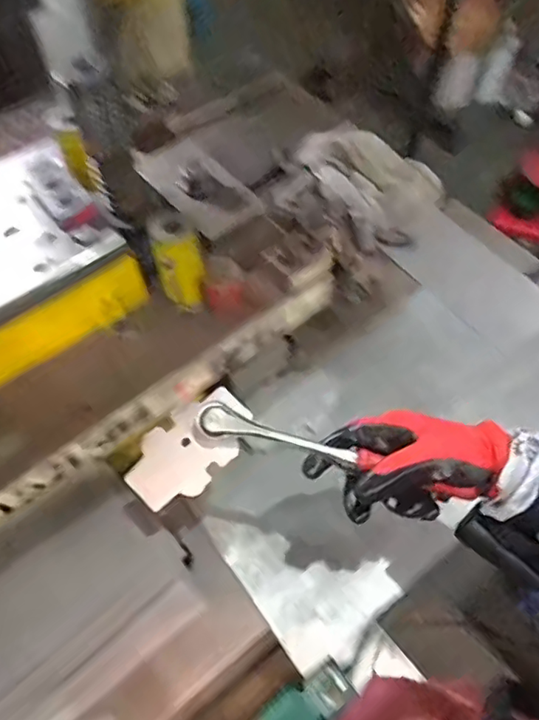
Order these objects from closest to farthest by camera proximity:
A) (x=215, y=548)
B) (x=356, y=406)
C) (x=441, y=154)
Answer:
(x=215, y=548)
(x=356, y=406)
(x=441, y=154)

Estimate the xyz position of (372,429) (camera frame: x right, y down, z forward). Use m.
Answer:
(0.081, 0.054, 0.438)

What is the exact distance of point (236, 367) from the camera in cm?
60.1

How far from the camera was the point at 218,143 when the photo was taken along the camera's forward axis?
1041 mm

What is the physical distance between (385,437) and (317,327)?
0.992 ft

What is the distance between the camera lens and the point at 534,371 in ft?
2.301

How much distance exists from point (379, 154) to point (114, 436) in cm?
55.9

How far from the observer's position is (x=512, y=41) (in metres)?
2.403

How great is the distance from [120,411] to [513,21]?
258.3cm

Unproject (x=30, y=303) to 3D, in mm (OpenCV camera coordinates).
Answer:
(-215, -51, 503)

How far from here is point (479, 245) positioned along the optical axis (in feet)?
2.599

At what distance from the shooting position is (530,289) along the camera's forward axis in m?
0.761

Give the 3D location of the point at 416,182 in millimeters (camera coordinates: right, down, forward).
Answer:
(217, -262, 824)

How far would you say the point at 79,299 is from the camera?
528 mm

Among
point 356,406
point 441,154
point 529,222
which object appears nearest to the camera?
point 356,406

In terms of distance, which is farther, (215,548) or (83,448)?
(215,548)

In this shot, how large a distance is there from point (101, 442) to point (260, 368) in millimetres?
203

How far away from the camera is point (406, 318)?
735mm

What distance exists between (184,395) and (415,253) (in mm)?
411

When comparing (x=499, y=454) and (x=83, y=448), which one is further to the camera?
(x=83, y=448)

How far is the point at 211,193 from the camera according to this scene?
2.049 feet

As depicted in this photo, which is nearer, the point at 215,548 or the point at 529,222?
the point at 215,548

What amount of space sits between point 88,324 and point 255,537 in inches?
10.81
